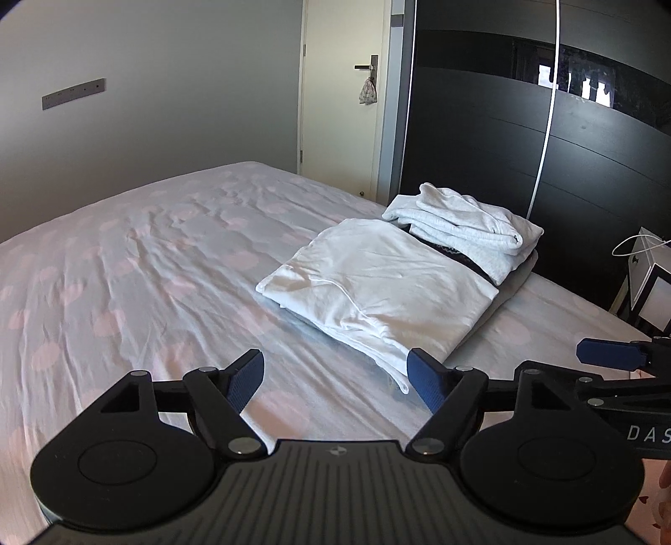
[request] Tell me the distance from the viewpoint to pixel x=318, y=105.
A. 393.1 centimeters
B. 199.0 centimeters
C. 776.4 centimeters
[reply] B.
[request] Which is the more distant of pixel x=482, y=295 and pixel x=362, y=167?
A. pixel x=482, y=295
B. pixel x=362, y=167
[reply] B.
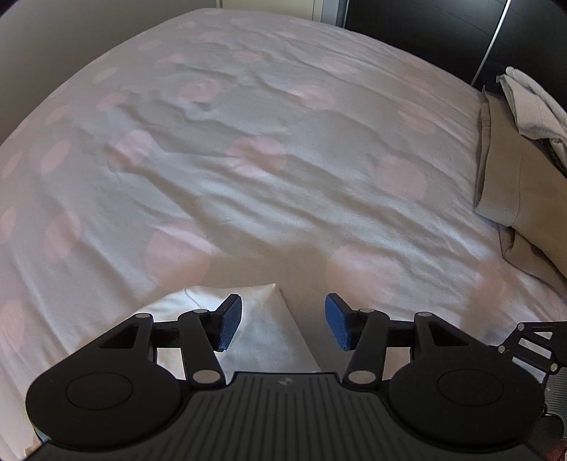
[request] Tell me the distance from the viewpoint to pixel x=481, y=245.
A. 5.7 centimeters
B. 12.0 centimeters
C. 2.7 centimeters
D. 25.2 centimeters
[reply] D.
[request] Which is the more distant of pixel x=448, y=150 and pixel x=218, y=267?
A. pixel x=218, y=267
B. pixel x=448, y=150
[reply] B.
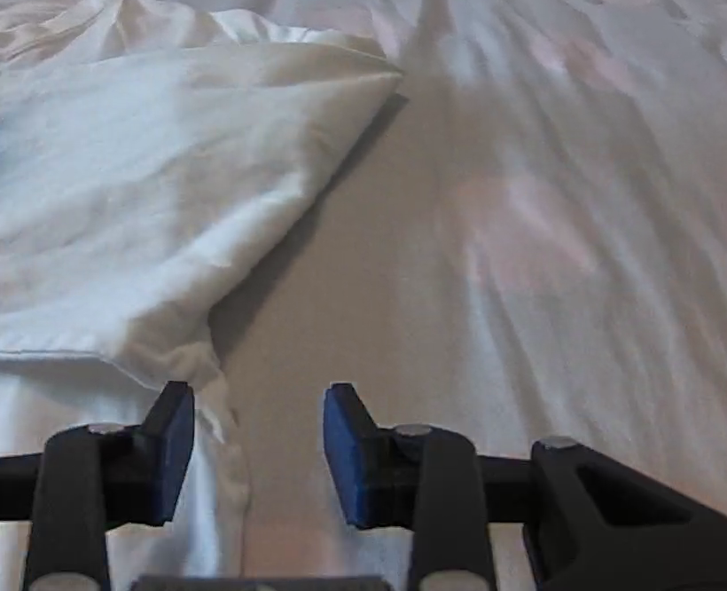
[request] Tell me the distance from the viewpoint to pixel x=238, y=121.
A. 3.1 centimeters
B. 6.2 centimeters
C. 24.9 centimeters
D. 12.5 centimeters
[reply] C.
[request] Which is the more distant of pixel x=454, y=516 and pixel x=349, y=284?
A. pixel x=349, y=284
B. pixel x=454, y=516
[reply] A.
